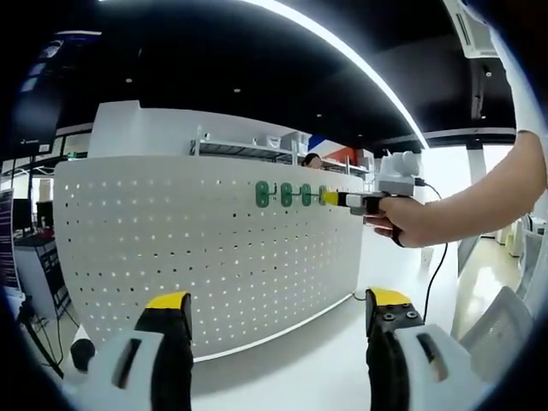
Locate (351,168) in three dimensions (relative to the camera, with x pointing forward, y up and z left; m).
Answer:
(3.807, 0.933, -1.697)

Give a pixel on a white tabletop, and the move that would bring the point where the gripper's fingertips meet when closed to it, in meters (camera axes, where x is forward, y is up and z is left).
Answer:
(325, 360), offset (0.128, -0.244, -0.098)

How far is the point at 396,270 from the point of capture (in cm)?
63.8

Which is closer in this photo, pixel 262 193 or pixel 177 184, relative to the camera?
pixel 177 184

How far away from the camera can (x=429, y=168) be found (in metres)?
3.808

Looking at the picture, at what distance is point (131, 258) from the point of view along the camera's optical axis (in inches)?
7.45

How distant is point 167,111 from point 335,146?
13.062ft

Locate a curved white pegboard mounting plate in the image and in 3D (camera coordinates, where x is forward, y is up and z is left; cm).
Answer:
[171,257], at (22.6, -7.0, 15.3)

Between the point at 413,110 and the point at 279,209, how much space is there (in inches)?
160.26

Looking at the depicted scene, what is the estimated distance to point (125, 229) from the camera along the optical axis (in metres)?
0.185

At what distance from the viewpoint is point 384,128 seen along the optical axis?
11.426 ft

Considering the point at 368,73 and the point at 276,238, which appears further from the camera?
the point at 368,73

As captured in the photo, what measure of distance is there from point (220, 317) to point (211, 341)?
0.199 feet

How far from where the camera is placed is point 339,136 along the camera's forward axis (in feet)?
12.929

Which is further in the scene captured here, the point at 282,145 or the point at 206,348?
the point at 282,145

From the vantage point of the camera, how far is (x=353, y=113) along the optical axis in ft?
9.784

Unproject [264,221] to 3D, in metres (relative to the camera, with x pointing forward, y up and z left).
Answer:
(0.313, -0.021, 0.022)

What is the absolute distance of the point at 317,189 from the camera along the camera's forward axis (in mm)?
385

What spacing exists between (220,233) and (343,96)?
10.474 feet
